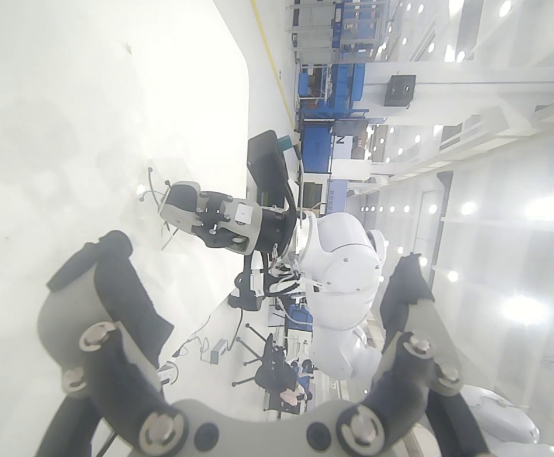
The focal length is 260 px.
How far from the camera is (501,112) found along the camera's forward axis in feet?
15.07

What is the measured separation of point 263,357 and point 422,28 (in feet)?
20.95

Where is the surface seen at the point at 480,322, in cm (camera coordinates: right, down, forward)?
(340.8, 160.7, 436.3)

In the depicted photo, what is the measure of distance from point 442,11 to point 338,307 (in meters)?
6.77

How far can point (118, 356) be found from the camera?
0.222 feet

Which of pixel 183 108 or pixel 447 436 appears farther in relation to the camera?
pixel 183 108

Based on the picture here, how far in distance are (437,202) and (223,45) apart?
662.7 cm

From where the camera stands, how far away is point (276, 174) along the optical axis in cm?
26.9

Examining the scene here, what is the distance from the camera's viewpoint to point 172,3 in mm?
372

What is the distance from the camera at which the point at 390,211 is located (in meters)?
6.94

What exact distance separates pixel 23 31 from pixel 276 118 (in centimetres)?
422.2

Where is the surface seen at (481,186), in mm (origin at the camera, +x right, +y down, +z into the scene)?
(3826, -753, 5113)

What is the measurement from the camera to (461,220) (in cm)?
531.3

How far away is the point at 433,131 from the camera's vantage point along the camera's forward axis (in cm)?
601.9

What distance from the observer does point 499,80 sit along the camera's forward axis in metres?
4.59

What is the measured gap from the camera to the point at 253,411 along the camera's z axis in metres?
3.74

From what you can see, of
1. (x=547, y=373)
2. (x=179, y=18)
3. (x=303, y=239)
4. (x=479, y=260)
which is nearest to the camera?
(x=303, y=239)

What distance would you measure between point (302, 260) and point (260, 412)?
15.688 ft

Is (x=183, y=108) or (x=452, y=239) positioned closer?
(x=183, y=108)

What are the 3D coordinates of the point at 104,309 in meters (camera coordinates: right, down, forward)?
(-0.051, 0.024, 0.074)

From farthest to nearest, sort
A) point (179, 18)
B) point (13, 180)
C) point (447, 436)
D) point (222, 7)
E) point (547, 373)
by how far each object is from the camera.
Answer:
point (547, 373) → point (222, 7) → point (179, 18) → point (13, 180) → point (447, 436)

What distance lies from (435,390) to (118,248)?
12.1 cm

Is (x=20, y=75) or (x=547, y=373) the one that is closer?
(x=20, y=75)
